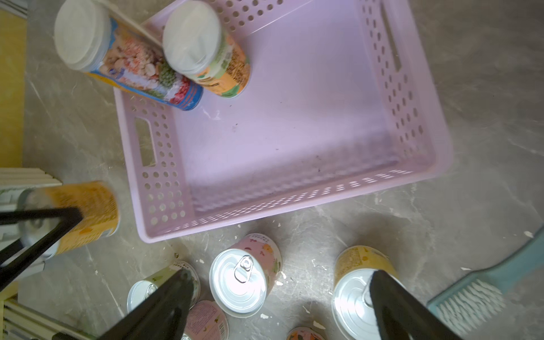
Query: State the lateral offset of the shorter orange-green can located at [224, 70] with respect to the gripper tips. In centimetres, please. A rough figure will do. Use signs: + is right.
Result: -7
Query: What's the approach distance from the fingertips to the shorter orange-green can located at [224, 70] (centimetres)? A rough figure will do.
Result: 20
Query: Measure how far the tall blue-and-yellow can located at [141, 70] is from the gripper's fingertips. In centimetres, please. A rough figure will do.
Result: 26
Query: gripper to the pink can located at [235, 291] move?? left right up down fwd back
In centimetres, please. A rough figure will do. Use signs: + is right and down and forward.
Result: (-5, +13, +8)
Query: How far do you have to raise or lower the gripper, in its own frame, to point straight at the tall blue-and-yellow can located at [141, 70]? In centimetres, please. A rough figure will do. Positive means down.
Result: -9
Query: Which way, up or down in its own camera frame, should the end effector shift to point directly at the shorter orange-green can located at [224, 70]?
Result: up
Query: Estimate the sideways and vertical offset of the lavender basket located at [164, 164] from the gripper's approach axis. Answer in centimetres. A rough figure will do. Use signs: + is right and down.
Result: (-18, +4)
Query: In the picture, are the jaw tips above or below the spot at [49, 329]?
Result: above
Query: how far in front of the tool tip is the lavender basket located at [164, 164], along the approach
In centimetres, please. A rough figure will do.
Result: 21
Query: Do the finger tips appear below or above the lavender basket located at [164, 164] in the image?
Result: below
